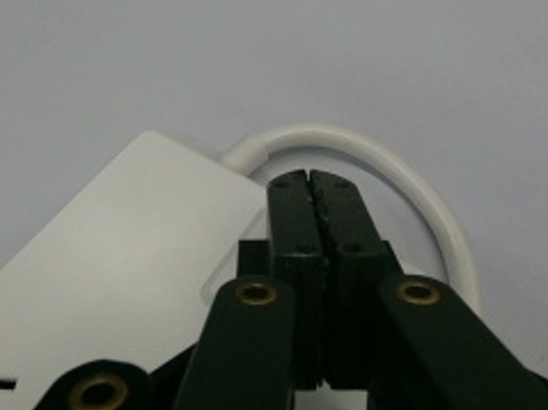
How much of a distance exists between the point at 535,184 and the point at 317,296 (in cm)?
11.4

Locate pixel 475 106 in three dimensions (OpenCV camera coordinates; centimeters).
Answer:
(7.1, -3.5, 17.6)

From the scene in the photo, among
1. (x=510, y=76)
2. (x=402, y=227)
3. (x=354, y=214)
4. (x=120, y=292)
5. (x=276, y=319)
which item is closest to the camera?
(x=276, y=319)

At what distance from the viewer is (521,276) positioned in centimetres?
14.1

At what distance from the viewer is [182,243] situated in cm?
11.7

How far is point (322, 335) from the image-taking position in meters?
0.079

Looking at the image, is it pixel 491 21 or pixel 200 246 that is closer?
pixel 200 246

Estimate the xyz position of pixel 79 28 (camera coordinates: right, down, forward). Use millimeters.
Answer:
(-79, -72, 197)

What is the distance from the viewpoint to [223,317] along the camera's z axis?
0.066m

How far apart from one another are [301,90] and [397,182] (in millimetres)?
52

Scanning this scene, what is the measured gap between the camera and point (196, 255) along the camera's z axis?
11.6cm

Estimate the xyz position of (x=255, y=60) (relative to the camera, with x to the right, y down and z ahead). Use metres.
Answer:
(-0.007, -0.055, 0.187)

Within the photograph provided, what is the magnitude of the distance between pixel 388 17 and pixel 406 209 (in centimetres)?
9.3

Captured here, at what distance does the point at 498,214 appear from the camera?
152mm

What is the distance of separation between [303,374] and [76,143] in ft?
0.397

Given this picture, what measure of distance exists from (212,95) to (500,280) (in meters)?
0.111

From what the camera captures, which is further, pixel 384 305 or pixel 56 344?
pixel 56 344

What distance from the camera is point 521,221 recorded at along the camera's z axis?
0.151m

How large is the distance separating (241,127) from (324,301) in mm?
102

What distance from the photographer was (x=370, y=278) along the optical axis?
0.247 feet

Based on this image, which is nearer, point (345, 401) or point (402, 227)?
point (345, 401)

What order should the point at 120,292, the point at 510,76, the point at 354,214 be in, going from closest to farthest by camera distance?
the point at 354,214 → the point at 120,292 → the point at 510,76

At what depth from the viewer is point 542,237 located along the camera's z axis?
148mm
